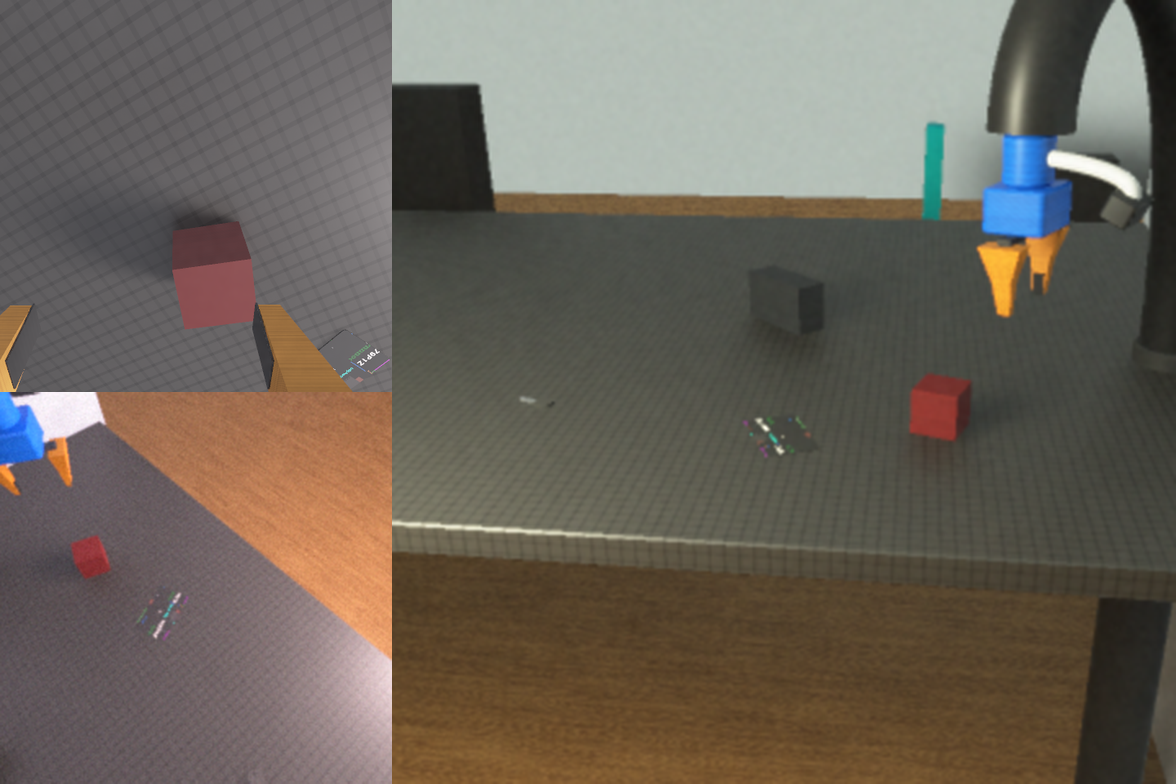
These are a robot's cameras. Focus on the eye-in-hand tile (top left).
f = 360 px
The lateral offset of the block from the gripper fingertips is 0.033 m to the right.
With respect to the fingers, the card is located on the right.
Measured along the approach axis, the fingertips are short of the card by 0.123 m.
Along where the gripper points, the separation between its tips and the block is 0.083 m.
